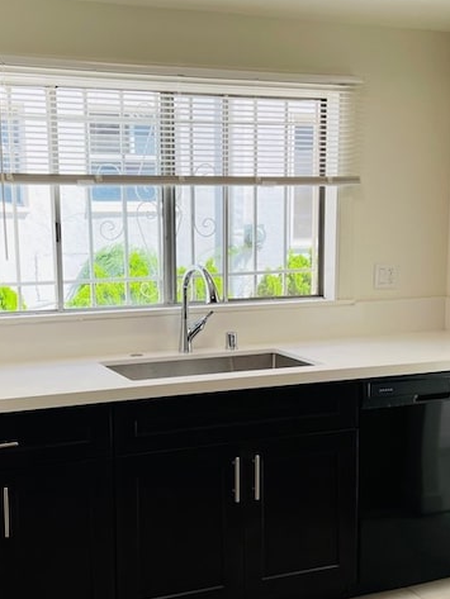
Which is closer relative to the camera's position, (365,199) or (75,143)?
(75,143)

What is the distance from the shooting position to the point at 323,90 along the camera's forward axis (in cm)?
342

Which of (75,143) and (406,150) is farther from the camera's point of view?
(406,150)

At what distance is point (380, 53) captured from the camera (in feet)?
11.6

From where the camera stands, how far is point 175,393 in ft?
8.40

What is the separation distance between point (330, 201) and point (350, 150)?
24 cm

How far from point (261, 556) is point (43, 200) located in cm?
157

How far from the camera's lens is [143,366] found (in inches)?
119

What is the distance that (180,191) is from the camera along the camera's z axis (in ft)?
10.6

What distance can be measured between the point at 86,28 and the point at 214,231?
0.95 metres

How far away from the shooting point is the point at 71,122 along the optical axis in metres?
2.99

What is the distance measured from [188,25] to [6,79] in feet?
2.51

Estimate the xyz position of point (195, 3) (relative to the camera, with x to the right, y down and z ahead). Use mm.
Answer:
(-114, -1132, 3029)

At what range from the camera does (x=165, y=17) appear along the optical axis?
3.11 meters

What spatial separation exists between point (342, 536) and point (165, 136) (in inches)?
66.7

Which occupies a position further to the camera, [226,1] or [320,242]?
[320,242]

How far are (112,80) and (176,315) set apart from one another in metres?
0.96

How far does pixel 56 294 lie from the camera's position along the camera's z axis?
3077 millimetres

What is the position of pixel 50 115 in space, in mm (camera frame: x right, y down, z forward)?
(-660, -692, 2938)

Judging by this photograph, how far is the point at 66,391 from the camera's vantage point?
7.96ft

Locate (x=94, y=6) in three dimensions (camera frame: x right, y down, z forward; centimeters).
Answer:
(-50, -111, 298)
